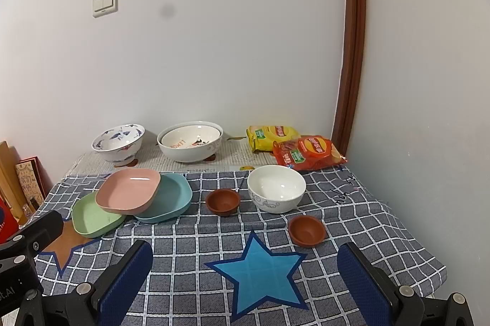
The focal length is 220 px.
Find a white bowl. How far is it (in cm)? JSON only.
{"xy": [275, 192], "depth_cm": 48.9}
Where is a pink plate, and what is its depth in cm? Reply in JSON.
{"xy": [129, 189], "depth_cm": 45.6}
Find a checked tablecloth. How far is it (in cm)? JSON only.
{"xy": [205, 293], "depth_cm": 30.4}
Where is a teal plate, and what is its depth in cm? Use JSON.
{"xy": [167, 199], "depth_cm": 48.3}
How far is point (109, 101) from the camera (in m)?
0.607
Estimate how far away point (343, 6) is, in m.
0.522
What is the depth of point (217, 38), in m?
0.564
